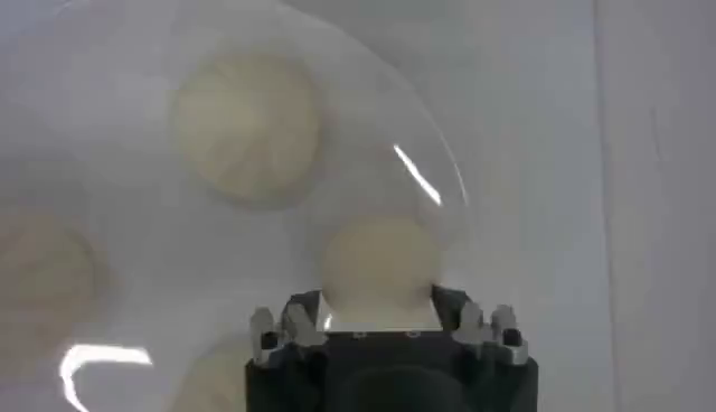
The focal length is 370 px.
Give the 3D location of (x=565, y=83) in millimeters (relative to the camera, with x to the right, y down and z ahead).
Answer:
(173, -108, 306)

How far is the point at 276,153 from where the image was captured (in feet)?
0.709

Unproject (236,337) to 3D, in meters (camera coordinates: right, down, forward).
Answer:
(-0.072, 0.073, 0.212)

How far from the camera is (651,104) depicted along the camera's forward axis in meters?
0.343

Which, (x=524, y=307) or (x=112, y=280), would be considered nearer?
(x=112, y=280)

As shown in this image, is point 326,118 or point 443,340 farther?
point 326,118

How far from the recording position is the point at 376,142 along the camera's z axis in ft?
0.763

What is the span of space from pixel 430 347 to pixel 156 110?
0.179 metres

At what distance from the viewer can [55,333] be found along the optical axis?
18.0cm

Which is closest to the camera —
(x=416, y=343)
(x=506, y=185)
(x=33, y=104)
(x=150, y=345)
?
(x=416, y=343)

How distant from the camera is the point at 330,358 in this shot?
4.61 inches

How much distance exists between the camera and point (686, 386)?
364 millimetres

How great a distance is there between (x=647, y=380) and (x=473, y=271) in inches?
9.18

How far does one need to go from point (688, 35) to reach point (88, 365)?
0.565m

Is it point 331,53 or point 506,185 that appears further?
point 506,185

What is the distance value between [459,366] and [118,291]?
17.6 cm

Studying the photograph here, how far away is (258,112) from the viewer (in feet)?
0.686

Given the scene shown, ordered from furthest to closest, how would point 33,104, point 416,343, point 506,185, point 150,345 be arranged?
point 506,185 → point 150,345 → point 33,104 → point 416,343

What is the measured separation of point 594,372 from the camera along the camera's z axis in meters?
0.321

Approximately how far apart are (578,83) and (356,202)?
9.05 inches

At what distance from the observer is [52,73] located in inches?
6.70

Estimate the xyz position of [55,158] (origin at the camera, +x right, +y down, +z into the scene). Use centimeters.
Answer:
(-15.0, -2.6, 17.7)

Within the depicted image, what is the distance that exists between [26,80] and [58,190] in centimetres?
5.2
